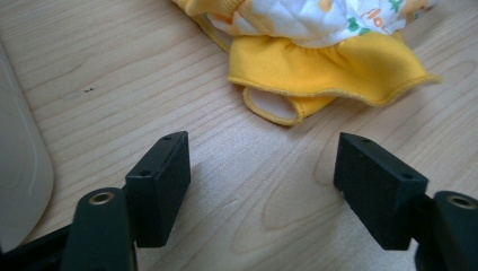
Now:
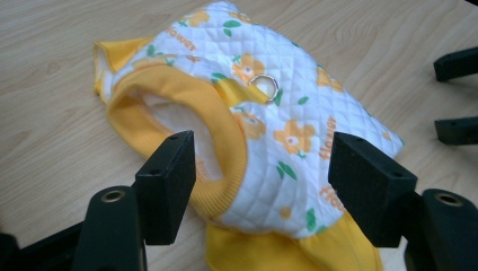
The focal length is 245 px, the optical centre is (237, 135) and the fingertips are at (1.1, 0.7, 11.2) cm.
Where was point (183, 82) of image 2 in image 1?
out of view
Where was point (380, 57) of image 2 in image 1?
out of view
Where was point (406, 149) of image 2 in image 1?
[455, 7]
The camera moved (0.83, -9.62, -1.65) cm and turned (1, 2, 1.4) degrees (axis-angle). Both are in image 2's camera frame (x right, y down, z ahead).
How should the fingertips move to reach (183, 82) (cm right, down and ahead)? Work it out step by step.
Same point in image 1: out of view, so can't triangulate
Depth: about 15.6 cm
Right of the camera = (x - centre x) * depth / focal length = (183 - 237) * 15.6 / 245 = -3.4 cm
Down from the camera = (y - centre y) * depth / focal length = (82 - 135) * 15.6 / 245 = -3.4 cm
Offset = (right, down, depth) - fingertips = (-3.4, -3.4, 15.6) - (1.1, 0.7, 11.2) = (-4.5, -4.1, 4.4) cm
Between the fingers? no
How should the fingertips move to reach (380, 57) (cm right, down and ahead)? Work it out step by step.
Same point in image 1: out of view, so can't triangulate
Depth: about 23.7 cm
Right of the camera = (x - centre x) * depth / focal length = (380 - 237) * 23.7 / 245 = 13.8 cm
Down from the camera = (y - centre y) * depth / focal length = (57 - 135) * 23.7 / 245 = -7.5 cm
Offset = (right, down, depth) - fingertips = (13.8, -7.5, 23.7) - (1.1, 0.7, 11.2) = (12.7, -8.2, 12.5) cm
Between the fingers? no
